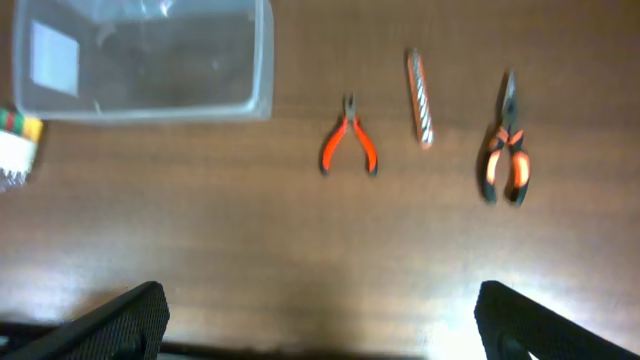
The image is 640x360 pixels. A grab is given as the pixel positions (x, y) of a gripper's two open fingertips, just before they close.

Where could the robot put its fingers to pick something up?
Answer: [[478, 139], [532, 142]]

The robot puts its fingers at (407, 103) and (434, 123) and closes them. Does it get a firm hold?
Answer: No

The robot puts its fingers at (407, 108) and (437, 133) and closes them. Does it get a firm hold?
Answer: No

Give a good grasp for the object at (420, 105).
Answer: [[404, 102], [435, 97]]

